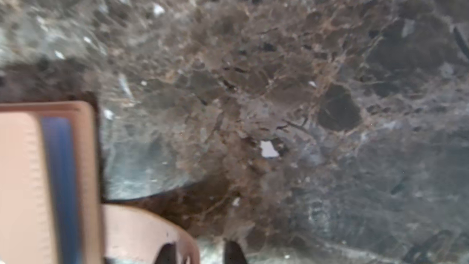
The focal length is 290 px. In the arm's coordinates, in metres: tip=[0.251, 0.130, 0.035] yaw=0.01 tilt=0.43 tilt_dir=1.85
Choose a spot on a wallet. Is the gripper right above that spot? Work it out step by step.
Wallet: pixel (8, 231)
Where the gripper would land: (201, 219)
Error right in the image ≈ -0.067 m
Error up in the image ≈ 0.005 m, ignoring height (the point only appears below the landing spot because of the viewpoint)
Image right, in the arm's axes = (cos(yaw), sin(yaw)) = (cos(0.01), sin(0.01)) = (1.000, 0.010)
Image up, in the arm's axes = (-sin(yaw), cos(yaw)) = (-0.010, 1.000)
Move = error right · image right + error up · image up = -0.067 · (1.000, 0.010) + 0.005 · (-0.010, 1.000) = (-0.067, 0.004) m
Target = tip + move = (0.251, 0.130) + (-0.067, 0.004) = (0.184, 0.134) m
Length of the move = √((-0.067)² + 0.004²) = 0.067 m
Lined up (within 0.02 m)? 0.067 ≥ 0.02, so no
